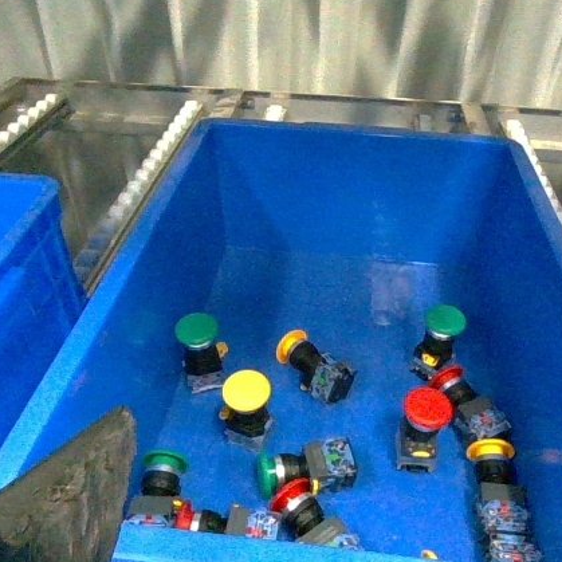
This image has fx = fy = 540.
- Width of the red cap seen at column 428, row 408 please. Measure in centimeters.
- Probably around 4 cm.
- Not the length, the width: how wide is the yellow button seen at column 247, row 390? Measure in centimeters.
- 4 cm
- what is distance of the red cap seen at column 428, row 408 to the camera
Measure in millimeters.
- I'd say 421 mm.
